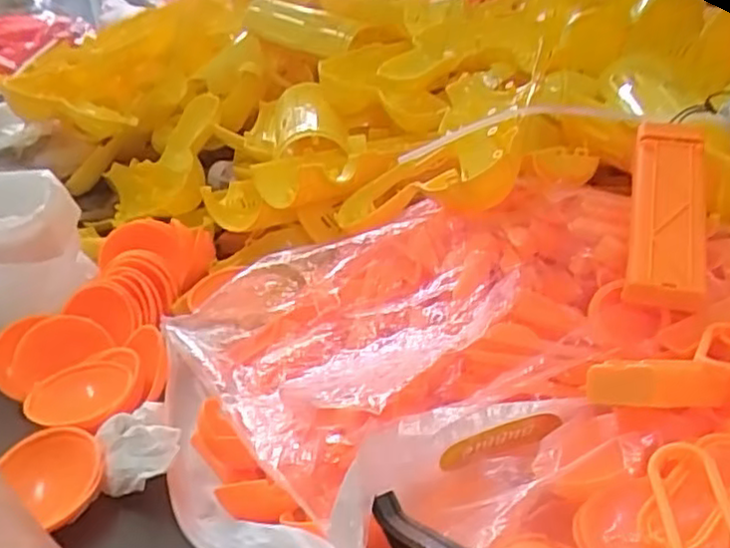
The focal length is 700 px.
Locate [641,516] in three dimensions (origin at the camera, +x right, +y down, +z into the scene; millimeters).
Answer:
(85, 74, 215)

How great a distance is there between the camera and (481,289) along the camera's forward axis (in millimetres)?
328

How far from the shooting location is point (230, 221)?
19.31 inches

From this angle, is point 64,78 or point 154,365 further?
point 64,78

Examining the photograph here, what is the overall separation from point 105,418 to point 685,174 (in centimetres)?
30.8

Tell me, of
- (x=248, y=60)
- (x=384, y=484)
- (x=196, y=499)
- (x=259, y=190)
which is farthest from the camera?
(x=248, y=60)

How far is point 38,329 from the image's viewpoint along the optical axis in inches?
15.89

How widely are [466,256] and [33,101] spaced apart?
1.537 ft

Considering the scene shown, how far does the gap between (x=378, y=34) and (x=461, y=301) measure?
1.110ft

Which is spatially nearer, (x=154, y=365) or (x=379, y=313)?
(x=379, y=313)

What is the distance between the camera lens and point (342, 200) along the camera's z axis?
0.45 m

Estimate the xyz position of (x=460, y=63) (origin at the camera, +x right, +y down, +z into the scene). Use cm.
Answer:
(7.2, -15.8, 52.6)

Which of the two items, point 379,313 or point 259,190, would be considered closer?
point 379,313

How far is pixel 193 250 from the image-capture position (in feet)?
1.57

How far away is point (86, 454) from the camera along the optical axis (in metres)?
0.34

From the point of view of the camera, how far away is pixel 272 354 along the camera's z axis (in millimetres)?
341

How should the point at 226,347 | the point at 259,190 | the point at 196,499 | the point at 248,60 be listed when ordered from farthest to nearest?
the point at 248,60
the point at 259,190
the point at 226,347
the point at 196,499

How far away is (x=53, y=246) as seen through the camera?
16.07 inches

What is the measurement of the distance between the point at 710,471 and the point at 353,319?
6.77 inches

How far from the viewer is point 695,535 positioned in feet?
0.67

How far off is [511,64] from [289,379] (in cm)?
32.1

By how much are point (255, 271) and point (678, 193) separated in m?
0.22

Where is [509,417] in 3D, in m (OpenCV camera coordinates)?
(0.058, 0.058, 0.282)
